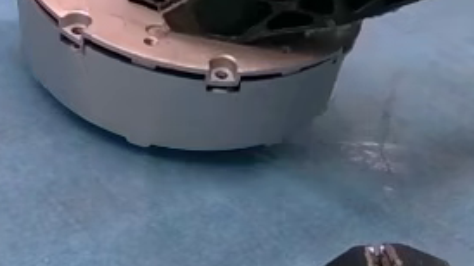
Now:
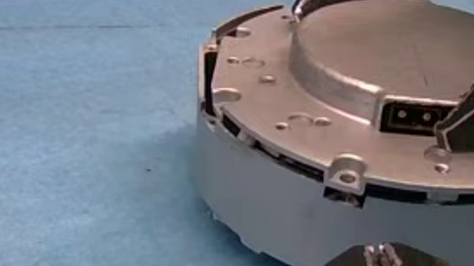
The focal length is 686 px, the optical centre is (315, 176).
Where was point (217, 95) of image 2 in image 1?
moved
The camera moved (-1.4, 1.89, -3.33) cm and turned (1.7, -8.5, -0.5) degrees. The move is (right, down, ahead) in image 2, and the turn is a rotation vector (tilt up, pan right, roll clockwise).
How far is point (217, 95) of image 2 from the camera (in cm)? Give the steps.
Match in image 1: it moved, so can't triangulate
Depth by eye ≈ 14.1 cm
